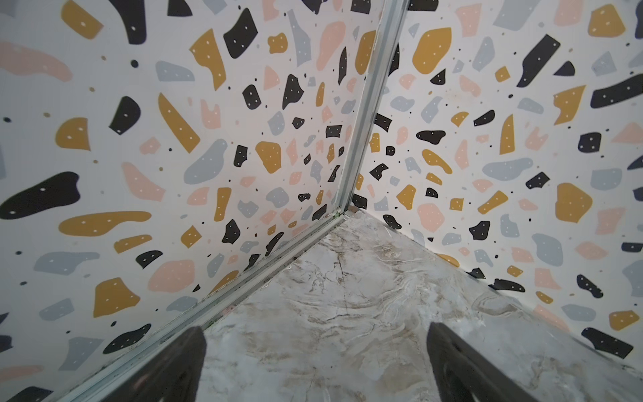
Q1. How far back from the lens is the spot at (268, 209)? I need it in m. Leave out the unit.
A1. 0.402

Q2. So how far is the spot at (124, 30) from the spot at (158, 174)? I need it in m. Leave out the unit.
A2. 0.115

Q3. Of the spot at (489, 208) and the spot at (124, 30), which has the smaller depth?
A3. spot at (124, 30)

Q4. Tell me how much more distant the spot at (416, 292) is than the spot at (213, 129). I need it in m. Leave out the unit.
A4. 0.136

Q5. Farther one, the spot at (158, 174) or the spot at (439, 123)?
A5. spot at (439, 123)

